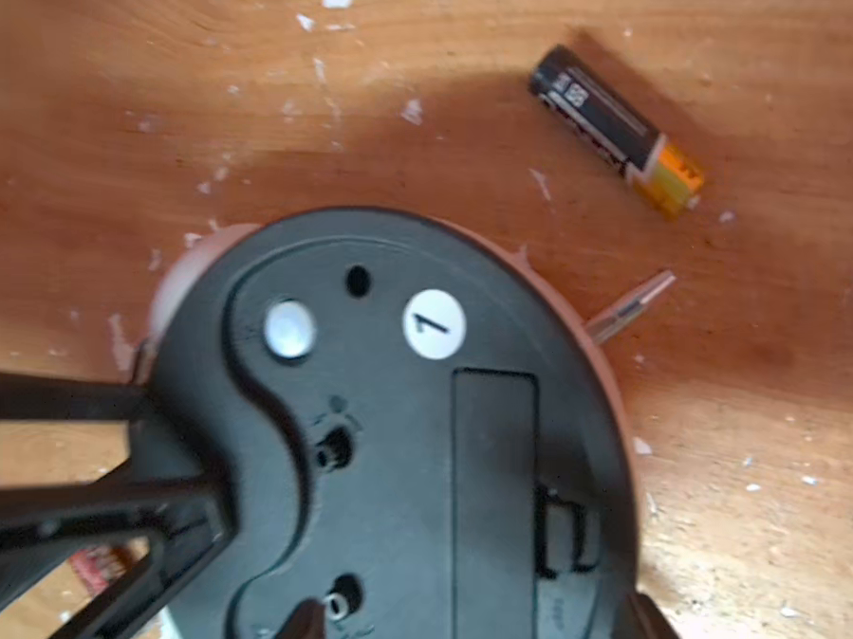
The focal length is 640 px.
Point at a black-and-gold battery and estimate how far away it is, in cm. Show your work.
Position in the image: (625, 138)
Edges: (542, 60), (694, 204)
Apparent span = √((694 - 542)² + (204 - 60)²) = 209 px
Real span ≈ 4.9 cm
Distance = focal length × real span / apparent span = 640 × 4.9 / 209 = 15.0 cm
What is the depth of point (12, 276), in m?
0.247
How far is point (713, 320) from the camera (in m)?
0.158
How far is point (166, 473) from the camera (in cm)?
14.9
